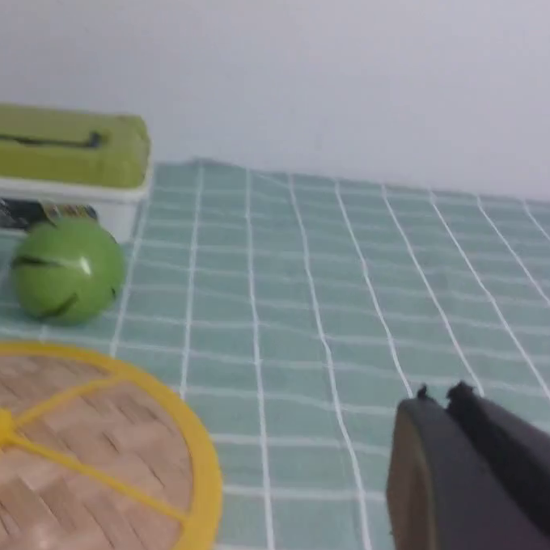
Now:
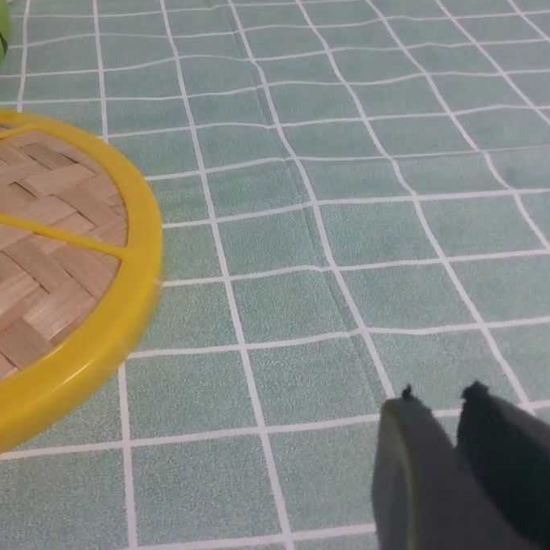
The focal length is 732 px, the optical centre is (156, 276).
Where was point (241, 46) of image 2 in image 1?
[314, 322]
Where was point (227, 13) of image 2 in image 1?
[305, 286]
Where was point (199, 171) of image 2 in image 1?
[261, 440]
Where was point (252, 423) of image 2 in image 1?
out of view
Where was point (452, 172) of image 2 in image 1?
hidden
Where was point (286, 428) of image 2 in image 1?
out of view
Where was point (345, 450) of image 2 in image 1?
out of view
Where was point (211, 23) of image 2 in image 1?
[290, 294]
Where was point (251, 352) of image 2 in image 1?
out of view
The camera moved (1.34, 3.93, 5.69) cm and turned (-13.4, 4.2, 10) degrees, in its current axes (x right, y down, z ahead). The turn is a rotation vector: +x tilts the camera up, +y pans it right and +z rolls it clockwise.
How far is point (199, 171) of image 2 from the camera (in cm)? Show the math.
In image 1: (261, 440)
Lens distortion: small
Corrected for the turn = (261, 440) rotated by (13.4, -4.2, -10) degrees = (216, 251)
Disparity in y = 251 - 171 = 80 px
Pixels from centre = 251 - 276 = -25 px
Depth = (focal length × move down - pixels from centre × move ahead) / disparity = (732 × 3.93 - (-25) × 5.69) / 80 = (2876.76 - (-142.25)) / 80 = 3019.01 / 80 = 37.7 cm
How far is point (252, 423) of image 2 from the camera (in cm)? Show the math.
In image 1: out of view, so can't triangulate
Depth by eye ≈ 25.8 cm
